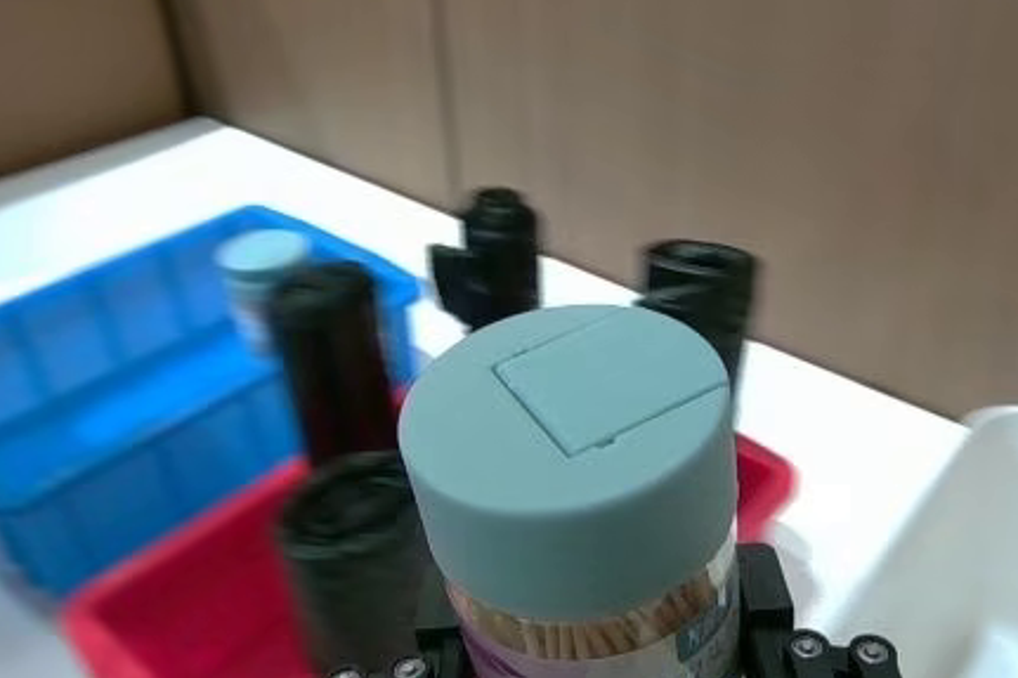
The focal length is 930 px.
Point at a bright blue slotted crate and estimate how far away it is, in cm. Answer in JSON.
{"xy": [90, 412], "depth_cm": 53.9}
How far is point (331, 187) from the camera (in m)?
0.80
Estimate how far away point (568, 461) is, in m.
0.11
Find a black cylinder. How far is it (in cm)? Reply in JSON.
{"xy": [320, 308], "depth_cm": 33.3}
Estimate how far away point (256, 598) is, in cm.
39.5
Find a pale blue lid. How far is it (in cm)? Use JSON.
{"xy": [568, 438], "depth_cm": 11.5}
